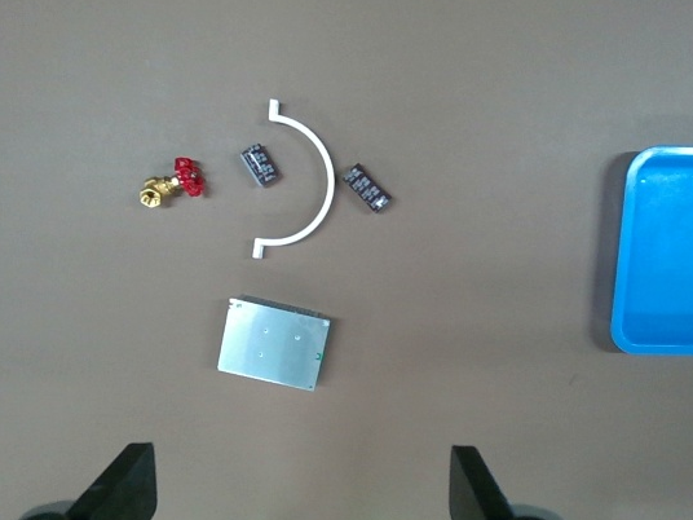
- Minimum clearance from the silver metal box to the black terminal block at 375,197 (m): 0.146
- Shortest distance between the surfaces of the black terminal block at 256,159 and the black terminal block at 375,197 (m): 0.081
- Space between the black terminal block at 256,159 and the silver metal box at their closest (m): 0.140
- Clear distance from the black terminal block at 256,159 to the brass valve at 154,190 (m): 0.085
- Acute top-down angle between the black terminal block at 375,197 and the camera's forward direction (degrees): 41
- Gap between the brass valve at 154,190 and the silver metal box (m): 0.148
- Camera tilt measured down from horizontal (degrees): 83
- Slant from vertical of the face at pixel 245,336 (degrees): 90
